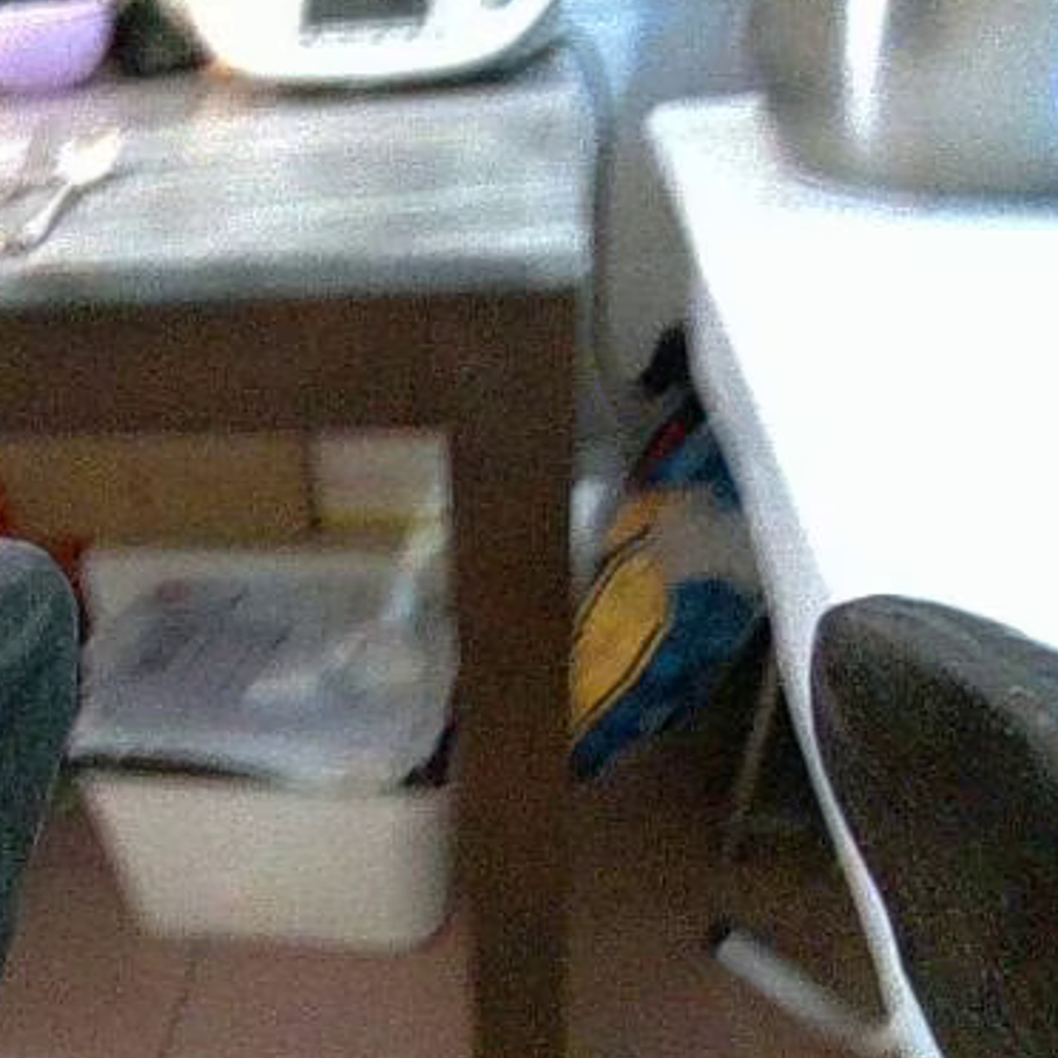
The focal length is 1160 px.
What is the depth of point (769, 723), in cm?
103.8
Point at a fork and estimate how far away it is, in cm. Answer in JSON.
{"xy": [35, 172], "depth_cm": 67.3}
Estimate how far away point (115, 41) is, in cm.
101.1
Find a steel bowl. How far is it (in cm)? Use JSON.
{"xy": [951, 44], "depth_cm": 45.3}
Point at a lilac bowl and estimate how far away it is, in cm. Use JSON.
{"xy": [46, 44], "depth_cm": 93.9}
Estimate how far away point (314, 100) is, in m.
0.814
